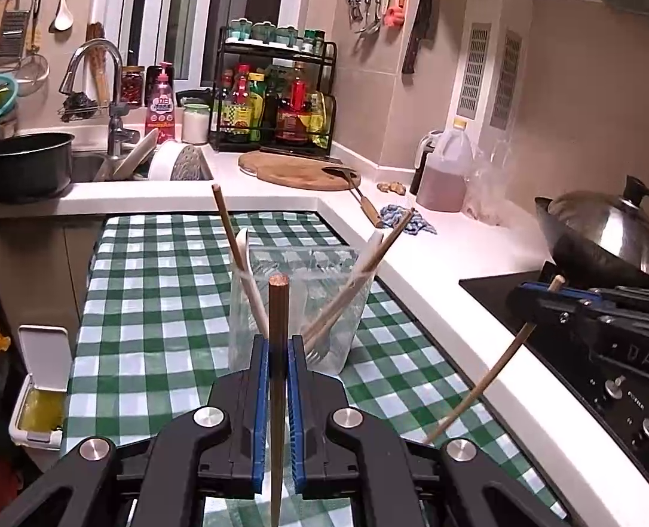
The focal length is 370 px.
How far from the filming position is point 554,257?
546mm

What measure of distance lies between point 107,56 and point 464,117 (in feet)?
3.937

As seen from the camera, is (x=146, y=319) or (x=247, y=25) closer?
(x=146, y=319)

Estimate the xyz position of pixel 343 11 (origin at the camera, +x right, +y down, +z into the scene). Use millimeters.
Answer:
(95, -902, 1096)

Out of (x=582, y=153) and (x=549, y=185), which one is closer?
(x=582, y=153)

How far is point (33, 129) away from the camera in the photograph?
3.042 feet

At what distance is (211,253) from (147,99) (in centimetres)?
81.4

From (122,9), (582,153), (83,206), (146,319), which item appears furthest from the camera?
(122,9)

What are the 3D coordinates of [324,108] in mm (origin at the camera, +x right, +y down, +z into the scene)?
(8, -532, 1191)

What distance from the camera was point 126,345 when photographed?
40.6 cm

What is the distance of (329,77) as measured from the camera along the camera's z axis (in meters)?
1.228

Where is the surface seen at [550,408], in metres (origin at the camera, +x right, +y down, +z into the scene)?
(0.284, 0.177, 0.366)

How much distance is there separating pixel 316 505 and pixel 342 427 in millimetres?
282

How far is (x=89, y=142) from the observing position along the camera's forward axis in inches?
40.46

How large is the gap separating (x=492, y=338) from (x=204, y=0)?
138.4cm

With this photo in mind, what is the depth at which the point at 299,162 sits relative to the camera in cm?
106.7

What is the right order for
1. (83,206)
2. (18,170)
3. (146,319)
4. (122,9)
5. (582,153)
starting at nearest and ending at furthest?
(146,319)
(18,170)
(83,206)
(582,153)
(122,9)

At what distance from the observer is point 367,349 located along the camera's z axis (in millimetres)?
502

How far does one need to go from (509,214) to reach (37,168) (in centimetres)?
119.6

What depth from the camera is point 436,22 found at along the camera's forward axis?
85.7 centimetres

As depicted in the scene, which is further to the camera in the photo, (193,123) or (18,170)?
(193,123)

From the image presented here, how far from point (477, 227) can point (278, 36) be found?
2.825ft

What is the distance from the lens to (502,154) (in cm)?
84.1
